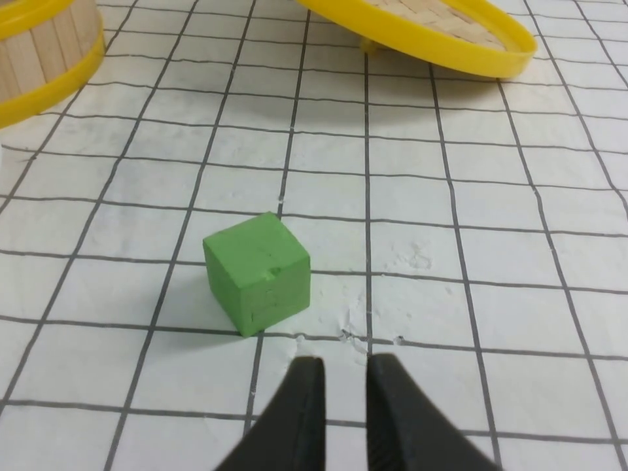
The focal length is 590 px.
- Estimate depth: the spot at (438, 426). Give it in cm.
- Approximately 8.7 centimeters
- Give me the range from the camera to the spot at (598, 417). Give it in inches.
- Approximately 9.4 inches
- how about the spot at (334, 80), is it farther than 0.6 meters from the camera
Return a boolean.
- False
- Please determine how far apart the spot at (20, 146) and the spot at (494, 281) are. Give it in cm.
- Approximately 28.1 centimeters
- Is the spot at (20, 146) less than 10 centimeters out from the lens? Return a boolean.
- False
